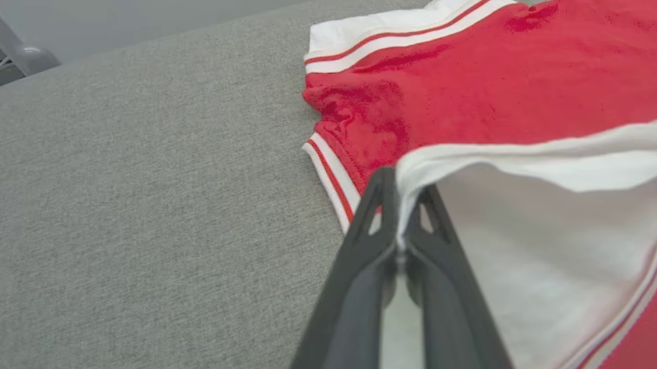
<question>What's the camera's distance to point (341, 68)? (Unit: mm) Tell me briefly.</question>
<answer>Around 259mm.</answer>
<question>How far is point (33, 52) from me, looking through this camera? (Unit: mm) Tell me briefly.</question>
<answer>The depth is 585mm.</answer>
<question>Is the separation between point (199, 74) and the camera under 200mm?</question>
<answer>no</answer>
